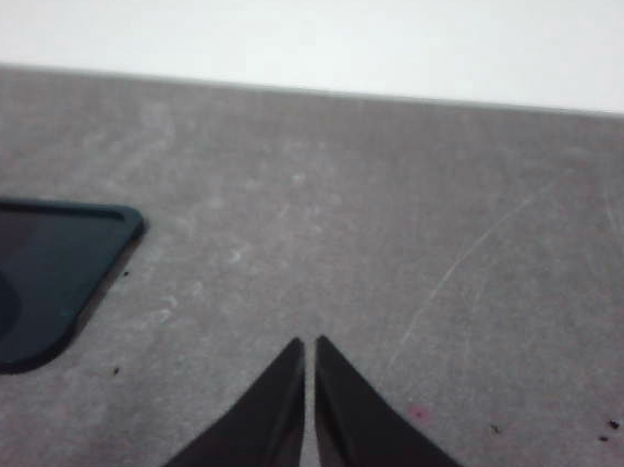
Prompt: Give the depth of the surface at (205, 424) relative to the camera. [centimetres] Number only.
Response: 23.6

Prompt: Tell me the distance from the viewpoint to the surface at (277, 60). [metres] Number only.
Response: 0.672

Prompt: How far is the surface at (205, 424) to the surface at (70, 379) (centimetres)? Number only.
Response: 7.7

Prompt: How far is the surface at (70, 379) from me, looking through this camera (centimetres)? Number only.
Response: 25.3

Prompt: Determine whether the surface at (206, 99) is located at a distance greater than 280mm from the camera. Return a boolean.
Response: True

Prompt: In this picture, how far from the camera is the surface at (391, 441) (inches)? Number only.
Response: 3.0

